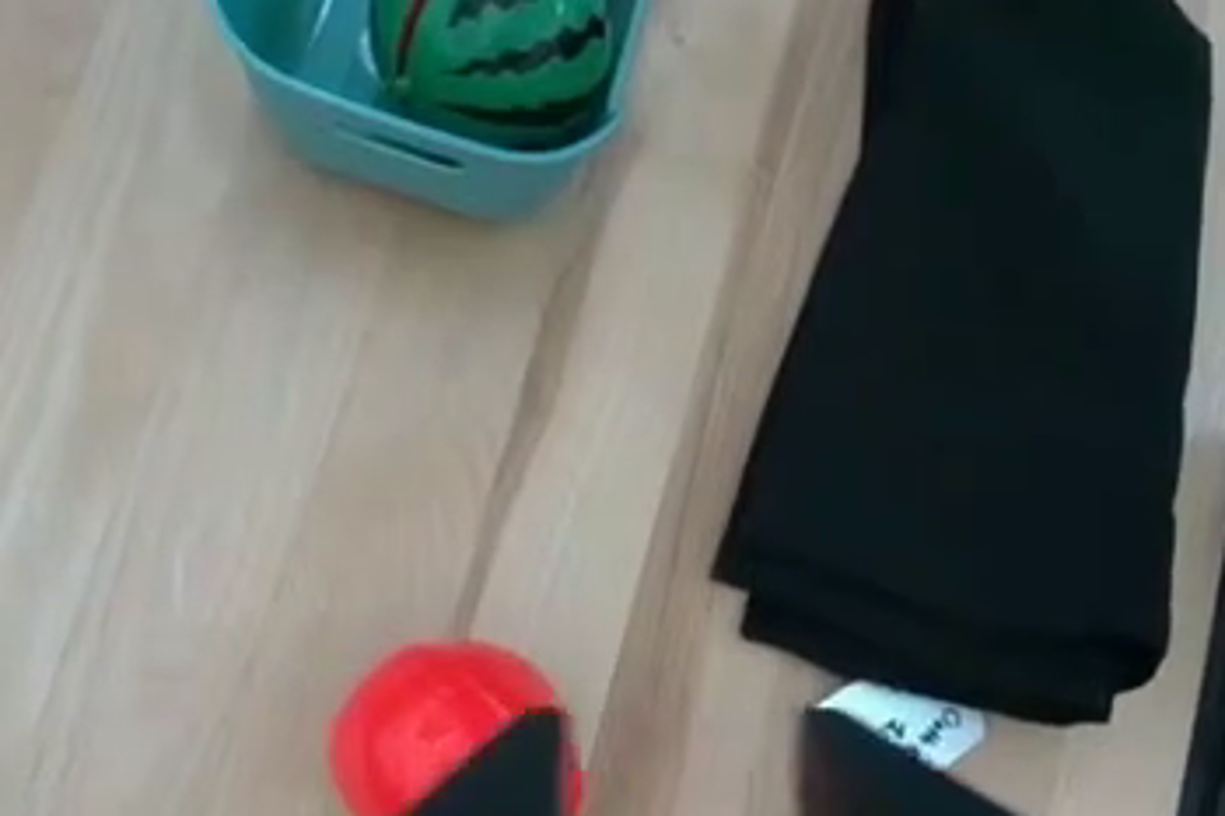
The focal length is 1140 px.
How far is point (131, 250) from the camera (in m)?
0.306
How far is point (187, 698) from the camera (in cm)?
29.7
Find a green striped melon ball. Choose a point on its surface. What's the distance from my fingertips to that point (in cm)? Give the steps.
Where the fingertips would meet: at (695, 768), depth: about 11.0 cm
Green striped melon ball: at (495, 29), depth: about 27.4 cm
Forward = object depth - fingertip depth = 27.4 - 11.0 = 16.4 cm
Right of the fingertips: about -3.3 cm
Down from the fingertips: about -15.0 cm
Total distance = sqrt(forward^2 + right^2 + down^2) = sqrt(16.4^2 + (-3.3)^2 + (-15.0)^2) = 22.5 cm
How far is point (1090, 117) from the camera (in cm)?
34.7
